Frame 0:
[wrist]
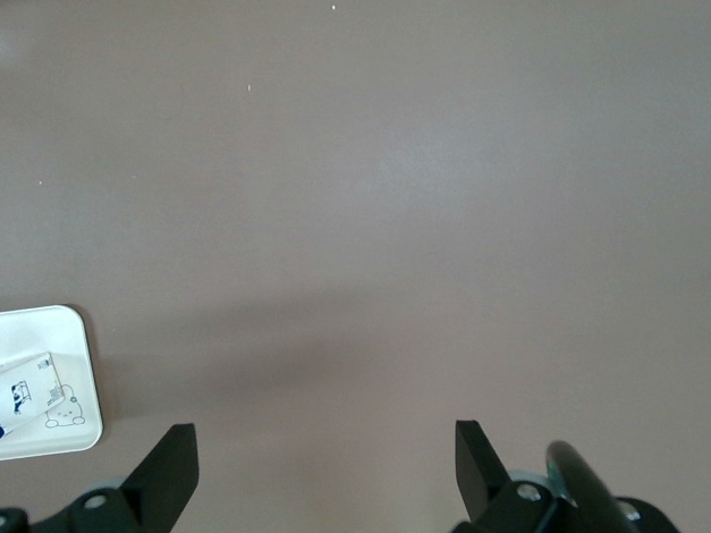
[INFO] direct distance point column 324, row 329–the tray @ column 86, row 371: 35.9 cm.
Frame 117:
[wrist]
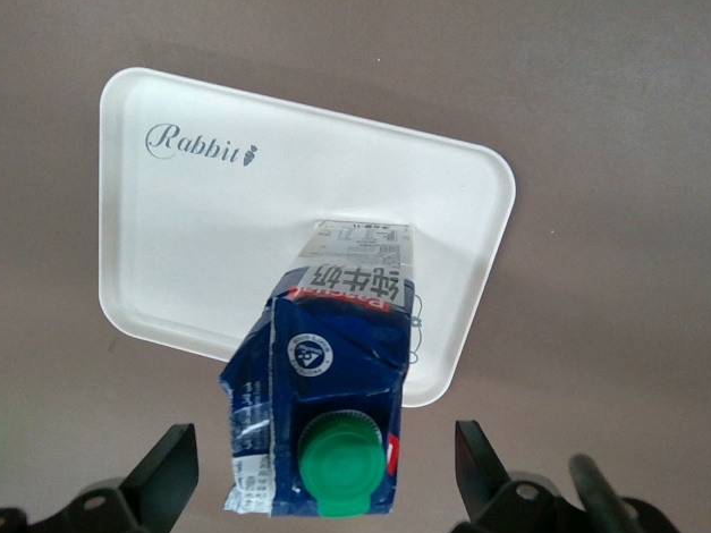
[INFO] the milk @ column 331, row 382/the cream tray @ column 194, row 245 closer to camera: The milk.
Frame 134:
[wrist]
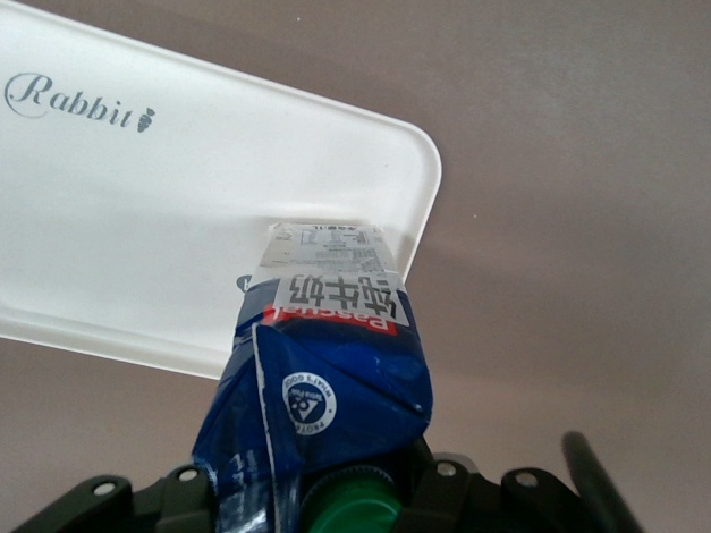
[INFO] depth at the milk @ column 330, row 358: 13.3 cm.
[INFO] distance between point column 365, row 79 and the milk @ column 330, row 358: 21.0 cm.
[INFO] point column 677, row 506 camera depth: 44.8 cm.
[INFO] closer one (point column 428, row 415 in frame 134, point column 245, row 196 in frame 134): Point column 428, row 415 in frame 134.
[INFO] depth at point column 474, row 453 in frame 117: 12.4 cm.
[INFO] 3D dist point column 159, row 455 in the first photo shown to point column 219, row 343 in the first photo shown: 53.6 cm.
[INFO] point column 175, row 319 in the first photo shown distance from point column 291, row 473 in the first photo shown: 28.9 cm.
